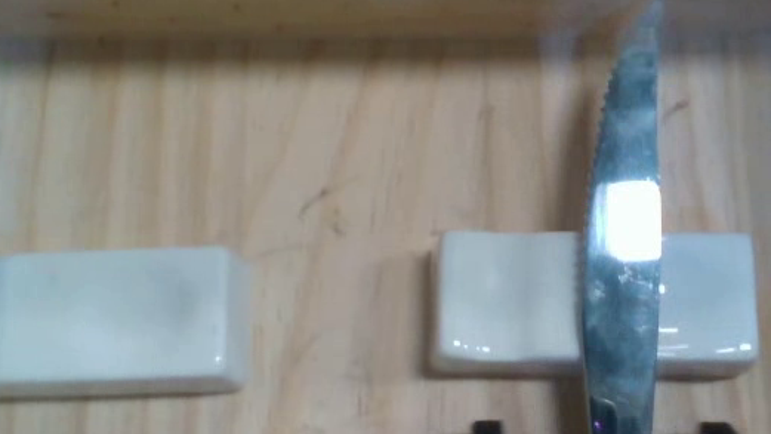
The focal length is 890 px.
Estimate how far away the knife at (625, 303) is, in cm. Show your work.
Actual span ≈ 1.7 cm
Opposite edges: (582, 303), (659, 304)
Apparent span = √((659 − 582)² + (304 − 303)²) = 77 px
Distance = focal length × actual span ÷ apparent span = 890 × 1.7 ÷ 77 = 19.6 cm
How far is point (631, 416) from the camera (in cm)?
19.5
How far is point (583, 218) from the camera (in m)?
0.22
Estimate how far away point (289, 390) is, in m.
0.21
